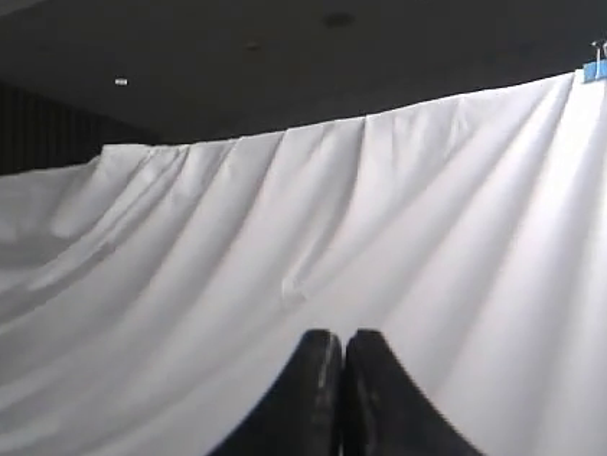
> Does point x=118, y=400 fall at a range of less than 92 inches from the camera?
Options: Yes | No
Yes
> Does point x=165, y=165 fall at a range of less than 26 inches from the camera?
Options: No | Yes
No
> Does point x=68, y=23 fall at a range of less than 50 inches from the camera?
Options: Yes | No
No
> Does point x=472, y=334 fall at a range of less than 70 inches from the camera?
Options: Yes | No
Yes
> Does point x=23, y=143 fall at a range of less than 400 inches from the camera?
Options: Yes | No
Yes
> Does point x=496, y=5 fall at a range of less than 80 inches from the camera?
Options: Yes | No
No
